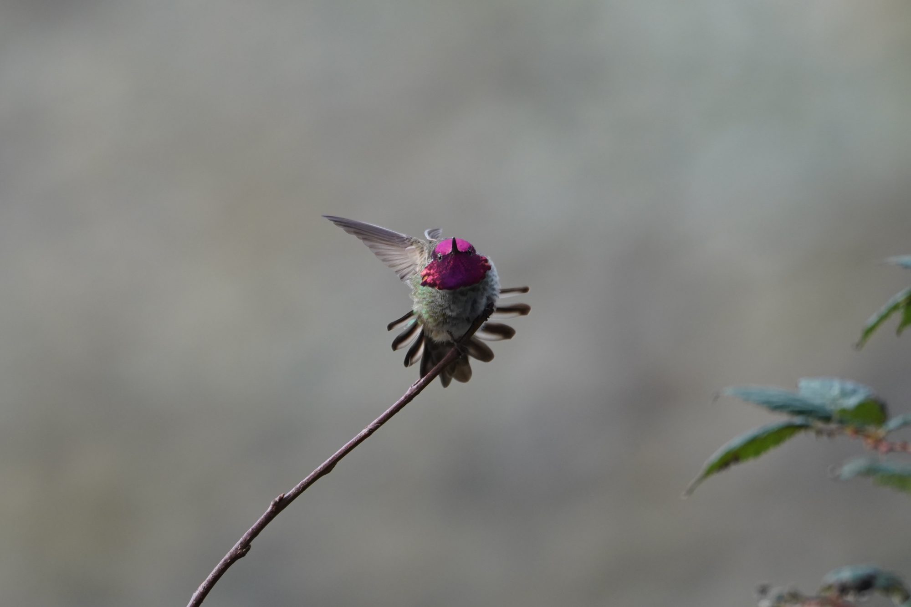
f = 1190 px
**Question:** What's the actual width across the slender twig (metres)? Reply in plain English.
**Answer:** Close to 0.004 metres.

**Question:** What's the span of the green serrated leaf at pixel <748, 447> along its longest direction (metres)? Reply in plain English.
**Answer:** Roughly 0.049 metres.

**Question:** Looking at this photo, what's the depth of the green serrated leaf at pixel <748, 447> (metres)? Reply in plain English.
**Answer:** Somewhere near 0.419 metres.

